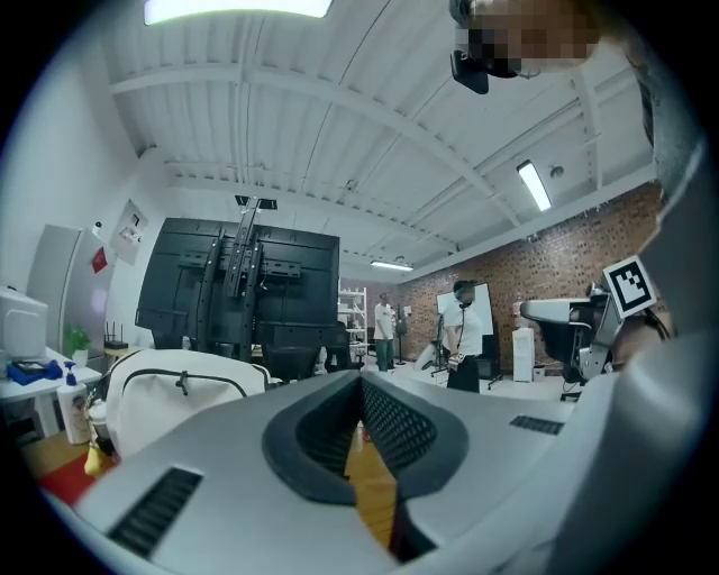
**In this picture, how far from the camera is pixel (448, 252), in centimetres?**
412.4 centimetres

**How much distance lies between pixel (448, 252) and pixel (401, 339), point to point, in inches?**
117.4 inches

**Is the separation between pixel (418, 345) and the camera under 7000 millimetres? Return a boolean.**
true

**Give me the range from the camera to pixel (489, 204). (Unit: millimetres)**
2364 millimetres

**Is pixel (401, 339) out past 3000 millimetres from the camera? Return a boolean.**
true

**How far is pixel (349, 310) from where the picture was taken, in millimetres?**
3958 millimetres

